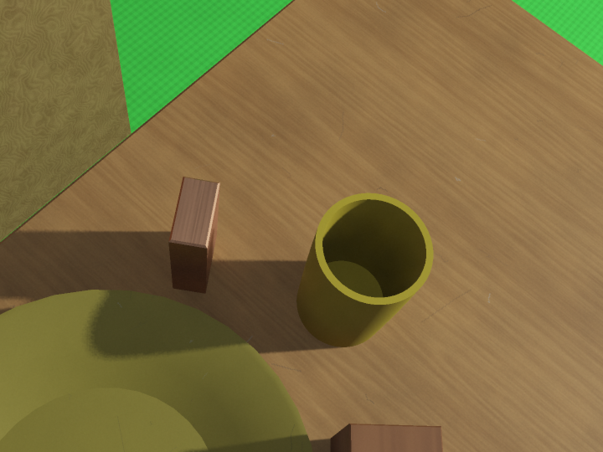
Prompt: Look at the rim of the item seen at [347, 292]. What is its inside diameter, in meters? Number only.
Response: 0.039

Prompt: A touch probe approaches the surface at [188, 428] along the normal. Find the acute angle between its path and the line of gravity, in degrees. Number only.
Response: 1

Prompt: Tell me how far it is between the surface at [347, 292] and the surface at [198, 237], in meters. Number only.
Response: 0.061

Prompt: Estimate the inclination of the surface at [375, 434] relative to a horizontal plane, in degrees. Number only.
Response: 0

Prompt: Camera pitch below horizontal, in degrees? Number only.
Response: 65

